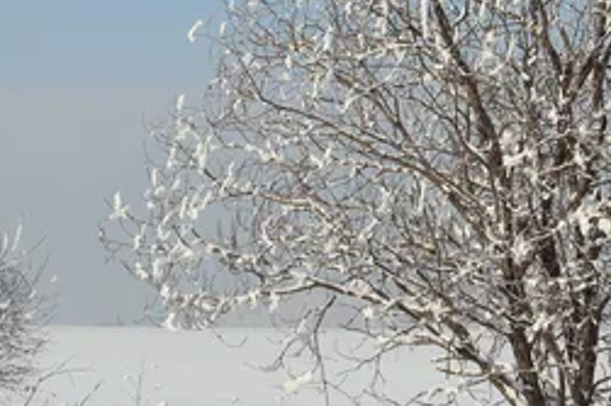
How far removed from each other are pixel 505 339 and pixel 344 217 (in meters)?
1.84

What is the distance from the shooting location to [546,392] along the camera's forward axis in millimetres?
12814

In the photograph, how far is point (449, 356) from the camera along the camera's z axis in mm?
12719

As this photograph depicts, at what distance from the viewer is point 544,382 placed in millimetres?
12578

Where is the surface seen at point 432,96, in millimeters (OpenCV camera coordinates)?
(1088, -920, 12395)

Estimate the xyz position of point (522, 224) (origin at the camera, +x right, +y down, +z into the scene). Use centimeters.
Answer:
(179, 18, 1192)

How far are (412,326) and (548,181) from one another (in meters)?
1.69

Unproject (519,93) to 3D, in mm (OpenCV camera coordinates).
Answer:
(1730, -884, 11636)

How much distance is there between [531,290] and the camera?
11.6 metres

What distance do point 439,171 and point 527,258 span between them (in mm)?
1056

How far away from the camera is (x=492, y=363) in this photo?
483 inches

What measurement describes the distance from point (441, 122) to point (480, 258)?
5.52 ft

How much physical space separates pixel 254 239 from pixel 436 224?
1659mm

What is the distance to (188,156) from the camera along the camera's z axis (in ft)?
42.5

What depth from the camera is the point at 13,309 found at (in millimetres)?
24815

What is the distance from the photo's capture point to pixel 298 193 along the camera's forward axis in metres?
12.8

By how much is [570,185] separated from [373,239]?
1718 millimetres

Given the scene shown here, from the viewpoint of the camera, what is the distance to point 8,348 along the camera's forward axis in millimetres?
24439
